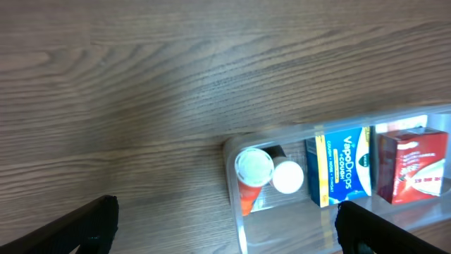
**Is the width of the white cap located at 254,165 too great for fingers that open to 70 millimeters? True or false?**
False

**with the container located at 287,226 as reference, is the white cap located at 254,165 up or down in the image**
Up

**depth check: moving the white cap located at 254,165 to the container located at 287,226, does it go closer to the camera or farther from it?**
Farther

